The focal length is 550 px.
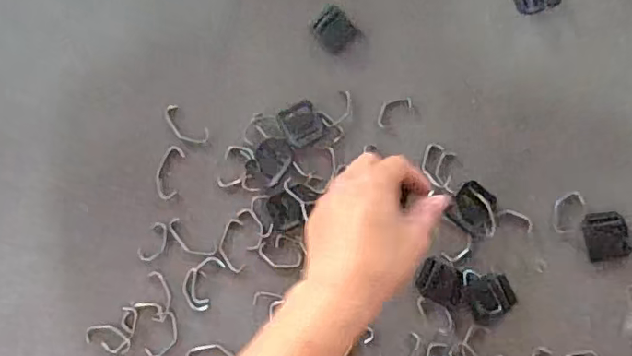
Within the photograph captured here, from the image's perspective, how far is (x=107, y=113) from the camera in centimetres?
46.3

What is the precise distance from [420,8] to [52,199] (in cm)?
34.2

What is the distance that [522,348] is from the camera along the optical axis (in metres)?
0.403

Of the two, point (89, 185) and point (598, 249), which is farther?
point (89, 185)

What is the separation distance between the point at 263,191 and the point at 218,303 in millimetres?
94

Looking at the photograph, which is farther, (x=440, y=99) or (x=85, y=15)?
(x=85, y=15)

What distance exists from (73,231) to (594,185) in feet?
1.352

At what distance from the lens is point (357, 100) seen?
437 mm

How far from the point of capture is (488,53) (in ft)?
1.442

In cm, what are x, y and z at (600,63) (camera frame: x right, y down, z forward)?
(21.9, -8.8, 42.5)

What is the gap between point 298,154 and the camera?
0.434 m

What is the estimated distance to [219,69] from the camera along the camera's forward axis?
0.457m

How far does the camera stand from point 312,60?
0.447m

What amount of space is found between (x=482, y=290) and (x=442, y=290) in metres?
0.029

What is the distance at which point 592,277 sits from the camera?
40.5 cm

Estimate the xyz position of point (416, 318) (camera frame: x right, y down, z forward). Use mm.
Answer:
(76, 105, 413)

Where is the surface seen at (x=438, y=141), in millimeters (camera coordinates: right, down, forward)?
(95, -28, 429)

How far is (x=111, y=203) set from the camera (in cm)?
44.9

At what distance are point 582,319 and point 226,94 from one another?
0.323m

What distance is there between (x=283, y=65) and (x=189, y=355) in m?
0.240
